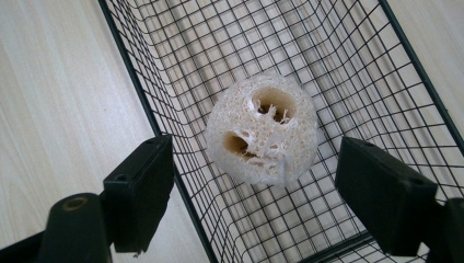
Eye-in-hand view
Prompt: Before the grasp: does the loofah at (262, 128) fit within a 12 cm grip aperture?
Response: yep

